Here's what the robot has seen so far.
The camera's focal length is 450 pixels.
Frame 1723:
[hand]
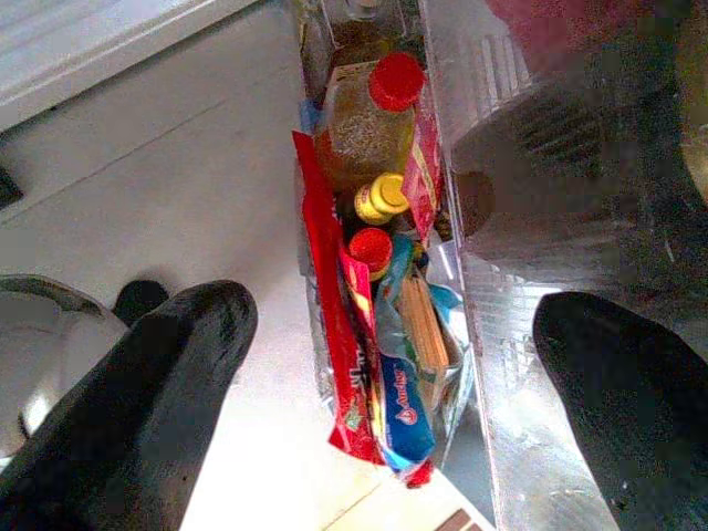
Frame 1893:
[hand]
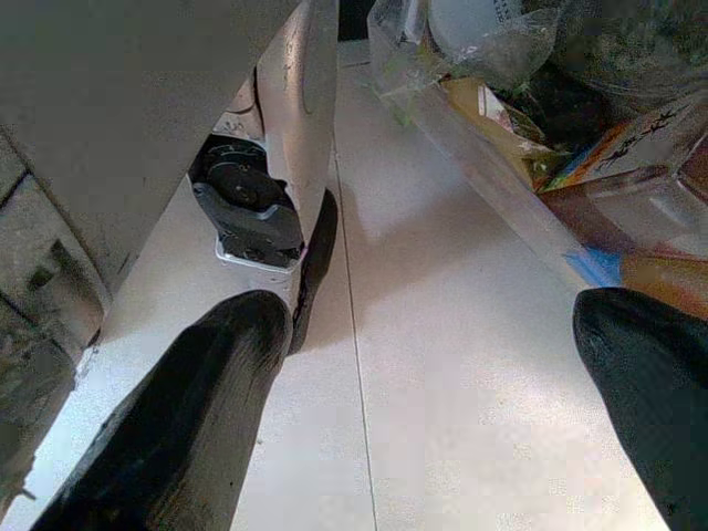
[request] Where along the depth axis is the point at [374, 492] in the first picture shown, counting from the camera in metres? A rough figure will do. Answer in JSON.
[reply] {"result_m": 0.71}
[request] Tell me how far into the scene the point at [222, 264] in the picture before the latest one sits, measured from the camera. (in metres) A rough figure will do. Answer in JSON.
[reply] {"result_m": 0.63}
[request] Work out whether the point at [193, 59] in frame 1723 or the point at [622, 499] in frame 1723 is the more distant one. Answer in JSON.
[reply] {"result": "point at [193, 59] in frame 1723"}
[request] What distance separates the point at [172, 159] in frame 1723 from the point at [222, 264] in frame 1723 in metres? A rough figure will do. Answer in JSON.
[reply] {"result_m": 0.16}
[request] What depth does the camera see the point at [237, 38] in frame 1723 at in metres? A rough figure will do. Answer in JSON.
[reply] {"result_m": 0.62}
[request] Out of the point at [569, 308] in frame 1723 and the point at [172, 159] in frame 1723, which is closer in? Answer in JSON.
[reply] {"result": "point at [569, 308] in frame 1723"}
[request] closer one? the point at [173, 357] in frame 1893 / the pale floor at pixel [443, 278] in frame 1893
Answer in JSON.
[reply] {"result": "point at [173, 357] in frame 1893"}
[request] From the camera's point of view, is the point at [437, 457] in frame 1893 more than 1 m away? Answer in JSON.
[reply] {"result": false}
